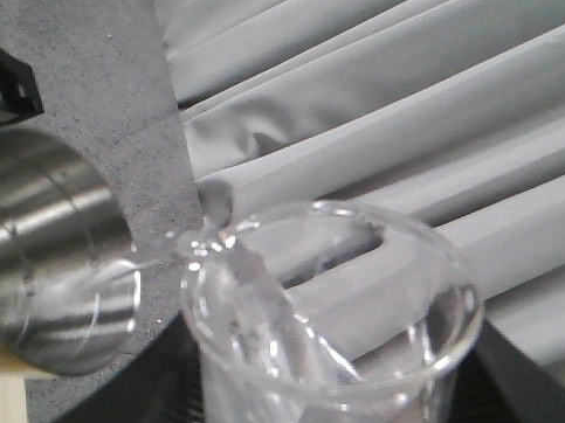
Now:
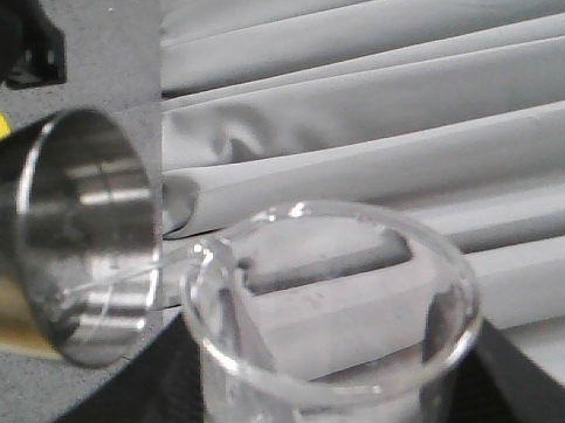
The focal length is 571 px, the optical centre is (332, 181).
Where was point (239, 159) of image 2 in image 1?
[265, 152]
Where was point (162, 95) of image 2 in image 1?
[178, 106]
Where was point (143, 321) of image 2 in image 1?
[132, 323]
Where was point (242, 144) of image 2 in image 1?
[265, 136]
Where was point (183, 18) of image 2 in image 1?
[181, 27]
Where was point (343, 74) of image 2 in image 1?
[346, 44]
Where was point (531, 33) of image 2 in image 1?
out of view
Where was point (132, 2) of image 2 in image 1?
[129, 24]
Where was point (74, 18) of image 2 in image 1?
[75, 52]
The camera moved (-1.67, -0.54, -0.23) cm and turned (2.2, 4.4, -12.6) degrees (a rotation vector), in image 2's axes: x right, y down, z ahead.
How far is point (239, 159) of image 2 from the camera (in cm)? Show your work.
Match in image 1: (265, 152)
Lens distortion: small
Corrected for the turn = (265, 152) rotated by (-2.2, -4.4, 12.6) degrees = (226, 155)
Disparity in x = 226 - 239 = -13 px
Pixels from centre = 226 - 332 = -106 px
Depth = (focal length × move right - pixels from centre × move ahead) / disparity = (571 × (-1.67) - (-106) × (-0.23)) / (-13) = (-953.57 - 24.38) / (-13) = -977.95 / (-13) = 75.2 cm
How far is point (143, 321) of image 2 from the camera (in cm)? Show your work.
Match in image 1: (132, 323)
Lens distortion: small
Corrected for the turn = (132, 323) rotated by (-2.2, -4.4, 12.6) degrees = (49, 297)
Disparity in x = 49 - 143 = -94 px
Pixels from centre = 49 - 332 = -283 px
Depth = (focal length × move right - pixels from centre × move ahead) / disparity = (571 × (-1.67) - (-283) × (-0.23)) / (-94) = (-953.57 - 65.09) / (-94) = -1018.66 / (-94) = 10.8 cm
